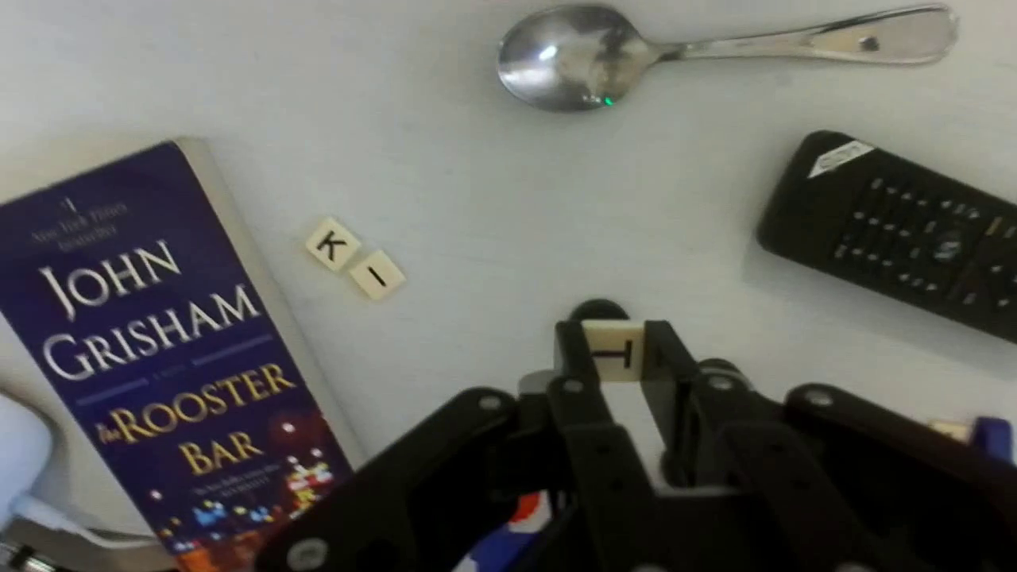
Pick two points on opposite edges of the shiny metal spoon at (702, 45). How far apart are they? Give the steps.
Physical span ≈ 19.0 cm
Opposite edges: (498, 65), (954, 22)
Span in the image = √((954 − 498)² + (65 − 22)²) = 458 px
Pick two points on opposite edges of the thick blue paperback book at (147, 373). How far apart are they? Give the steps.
Physical span ≈ 10.5 cm
Opposite edges: (70, 414), (284, 303)
Span in the image = √((284 − 70)² + (414 − 303)²) = 241 px
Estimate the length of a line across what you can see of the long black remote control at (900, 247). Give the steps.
Physical span ≈ 5.4 cm
Opposite edges: (883, 294), (929, 169)
Span in the image = √((929 − 883)² + (294 − 169)²) = 133 px
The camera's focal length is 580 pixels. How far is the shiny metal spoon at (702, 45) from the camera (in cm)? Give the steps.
Distance = focal length × physical span ÷ span in the image = 580 × 19.0 ÷ 458 = 24.1 cm
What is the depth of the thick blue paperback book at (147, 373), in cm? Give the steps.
Distance = focal length × physical span ÷ span in the image = 580 × 10.5 ÷ 241 = 25.3 cm
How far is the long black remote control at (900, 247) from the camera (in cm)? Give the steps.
Distance = focal length × physical span ÷ span in the image = 580 × 5.4 ÷ 133 = 23.5 cm
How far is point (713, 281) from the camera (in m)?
0.275
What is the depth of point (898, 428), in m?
0.110
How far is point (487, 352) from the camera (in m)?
0.283
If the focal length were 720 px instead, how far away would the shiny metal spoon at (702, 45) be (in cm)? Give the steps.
Distance = focal length × physical span ÷ span in the image = 720 × 19.0 ÷ 458 = 29.9 cm
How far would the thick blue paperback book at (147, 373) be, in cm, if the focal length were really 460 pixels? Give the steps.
Distance = focal length × physical span ÷ span in the image = 460 × 10.5 ÷ 241 = 20.0 cm
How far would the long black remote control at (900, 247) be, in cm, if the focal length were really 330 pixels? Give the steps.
Distance = focal length × physical span ÷ span in the image = 330 × 5.4 ÷ 133 = 13.4 cm
